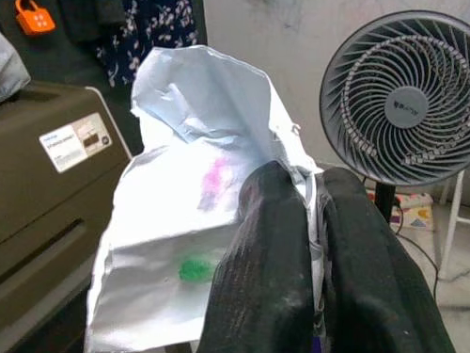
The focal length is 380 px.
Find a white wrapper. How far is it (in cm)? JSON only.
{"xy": [195, 237], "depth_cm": 10.5}
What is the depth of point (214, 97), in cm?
12.2
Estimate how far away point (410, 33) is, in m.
0.53
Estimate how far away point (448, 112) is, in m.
0.55
